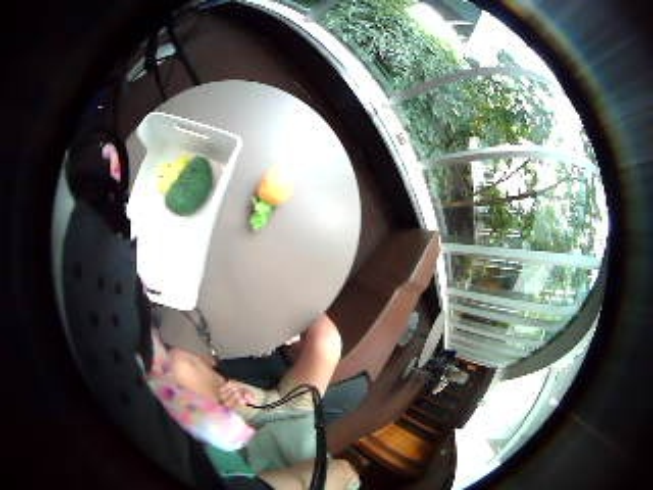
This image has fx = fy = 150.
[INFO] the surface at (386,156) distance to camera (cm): 115.9
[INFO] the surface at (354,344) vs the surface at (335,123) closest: surface at (354,344)
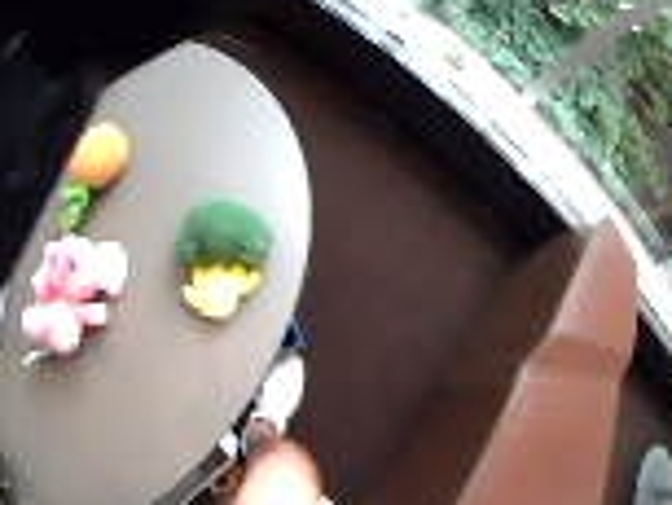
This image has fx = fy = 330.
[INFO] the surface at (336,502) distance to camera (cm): 80.8
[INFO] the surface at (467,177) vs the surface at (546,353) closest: surface at (546,353)
